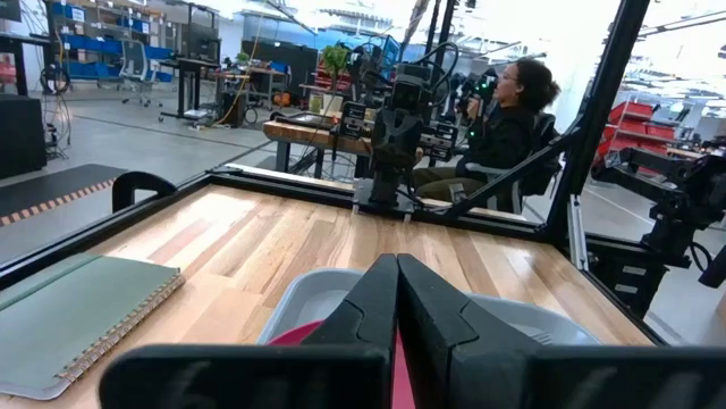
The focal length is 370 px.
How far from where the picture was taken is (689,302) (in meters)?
2.65

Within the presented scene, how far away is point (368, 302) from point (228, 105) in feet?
19.77

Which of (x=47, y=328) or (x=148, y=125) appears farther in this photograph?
(x=148, y=125)

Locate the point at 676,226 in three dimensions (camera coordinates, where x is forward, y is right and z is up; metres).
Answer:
(0.732, 0.627, -0.038)

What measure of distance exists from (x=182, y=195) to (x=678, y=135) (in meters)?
6.19

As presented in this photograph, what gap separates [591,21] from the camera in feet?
13.34

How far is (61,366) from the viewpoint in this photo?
27.8cm

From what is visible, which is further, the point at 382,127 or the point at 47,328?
the point at 382,127

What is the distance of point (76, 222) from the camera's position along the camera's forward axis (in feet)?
7.26

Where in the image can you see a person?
(512,114)

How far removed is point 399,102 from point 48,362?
20.85 inches

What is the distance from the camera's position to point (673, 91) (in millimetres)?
4730

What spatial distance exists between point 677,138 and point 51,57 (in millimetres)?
7369

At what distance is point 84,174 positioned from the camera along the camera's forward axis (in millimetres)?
2948

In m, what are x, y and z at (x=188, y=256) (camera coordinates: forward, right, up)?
(0.477, -0.230, -0.063)

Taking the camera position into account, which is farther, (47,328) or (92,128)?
(92,128)

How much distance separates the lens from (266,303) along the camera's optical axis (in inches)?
16.13

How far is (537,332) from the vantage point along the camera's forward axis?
1.434ft
